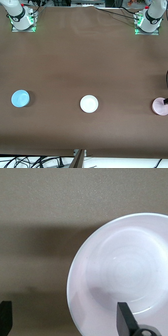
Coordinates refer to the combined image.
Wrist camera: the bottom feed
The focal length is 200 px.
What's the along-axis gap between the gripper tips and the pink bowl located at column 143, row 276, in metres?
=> 0.032 metres from the fingertips.
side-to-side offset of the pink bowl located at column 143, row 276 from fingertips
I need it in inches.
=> About 3.0 inches right.
